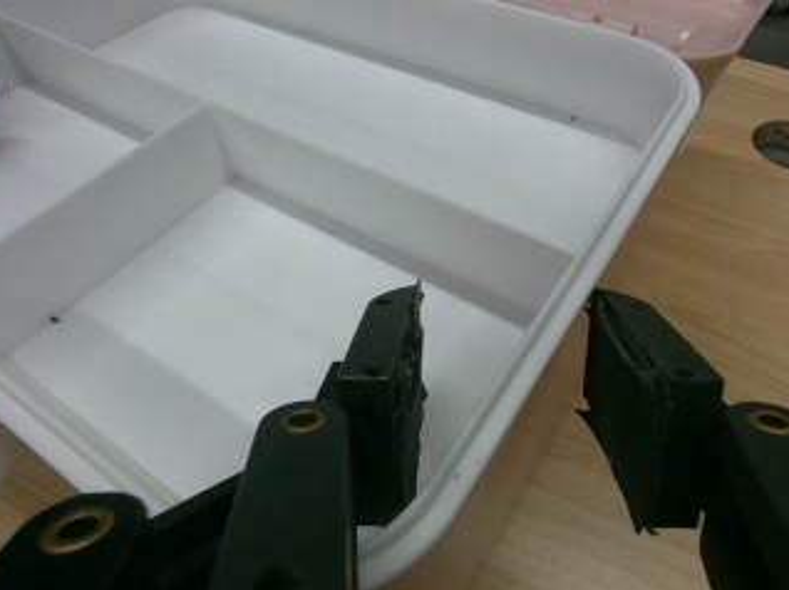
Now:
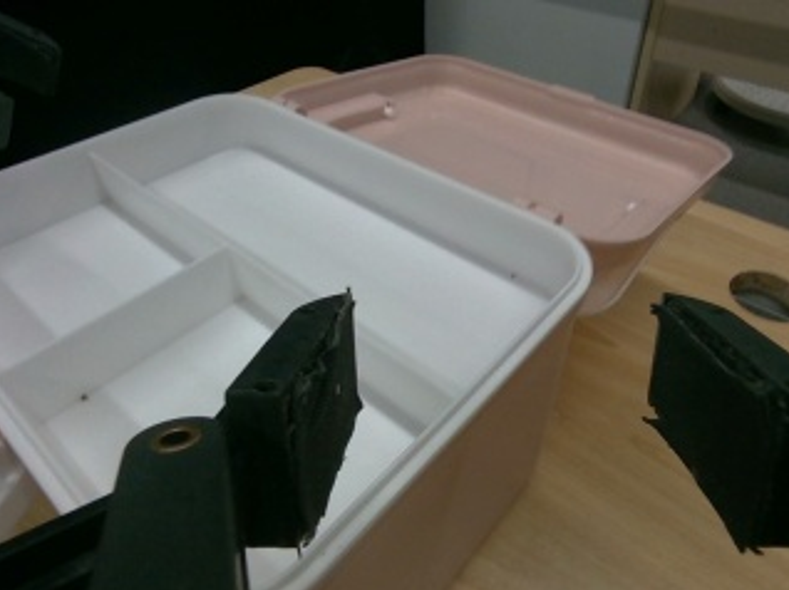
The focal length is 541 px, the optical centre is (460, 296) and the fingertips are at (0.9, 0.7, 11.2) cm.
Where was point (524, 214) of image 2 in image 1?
[595, 29]
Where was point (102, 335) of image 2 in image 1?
[56, 234]
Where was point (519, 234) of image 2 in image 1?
[585, 58]
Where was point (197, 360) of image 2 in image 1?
[195, 260]
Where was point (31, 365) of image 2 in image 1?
out of view
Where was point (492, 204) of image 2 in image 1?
[545, 21]
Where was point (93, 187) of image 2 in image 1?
[7, 62]
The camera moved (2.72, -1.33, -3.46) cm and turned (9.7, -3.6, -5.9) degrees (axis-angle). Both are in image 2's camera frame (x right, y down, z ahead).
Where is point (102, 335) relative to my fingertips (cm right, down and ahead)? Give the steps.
Same point in image 1: (56, 234)
Lens distortion: small
Without the rotation = (56, 234) rotated by (-9.7, 3.6, 5.9) degrees = (114, 289)
Shift in y = 289 − 335 = -46 px
Pixels from centre = 289 − 296 = -7 px
Depth = (focal length × move down − pixels from centre × move ahead) / shift = (541 × (-1.33) − (-7) × (-3.46)) / (-46) = (-719.53 − 24.22) / (-46) = -743.75 / (-46) = 16.2 cm
Right of the camera = (x − centre x) × depth / focal length = (102 − 460) × 16.2 / 541 = -10.7 cm
Down from the camera = (y − centre y) × depth / focal length = (335 − 296) × 16.2 / 541 = 1.2 cm
Offset = (right, down, depth) − fingertips = (-10.7, 1.2, 16.2) − (0.9, 0.7, 11.2) = (-11.6, 0.5, 5.0) cm
Between the fingers? no
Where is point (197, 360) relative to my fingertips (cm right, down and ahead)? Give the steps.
Same point in image 1: (195, 260)
Lens distortion: small
Without the rotation = (195, 260) rotated by (-9.7, 3.6, 5.9) degrees = (236, 327)
Shift in x = 236 − 197 = 39 px
Pixels from centre = 236 − 460 = -224 px
Depth = (focal length × move right − pixels from centre × move ahead) / shift = (541 × 2.72 − (-224) × (-3.46)) / 39 = (1471.52 − 775.04) / 39 = 696.48 / 39 = 17.9 cm
Right of the camera = (x − centre x) × depth / focal length = (197 − 460) × 17.9 / 541 = -8.7 cm
Down from the camera = (y − centre y) × depth / focal length = (360 − 296) × 17.9 / 541 = 2.1 cm
Offset = (right, down, depth) − fingertips = (-8.7, 2.1, 17.9) − (0.9, 0.7, 11.2) = (-9.6, 1.4, 6.7) cm
Between the fingers? no
